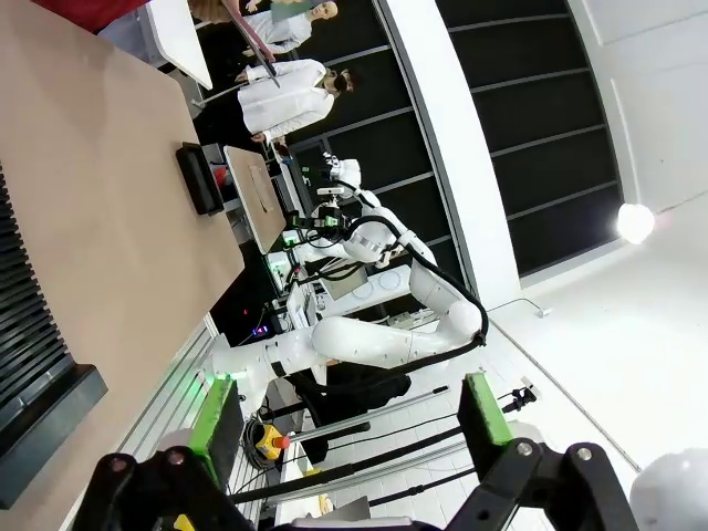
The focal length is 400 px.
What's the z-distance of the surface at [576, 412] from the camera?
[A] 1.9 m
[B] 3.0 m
B

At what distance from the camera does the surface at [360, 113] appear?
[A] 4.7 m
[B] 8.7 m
A

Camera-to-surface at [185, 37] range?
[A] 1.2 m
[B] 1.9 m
A

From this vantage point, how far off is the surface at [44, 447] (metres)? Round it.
0.2 m.

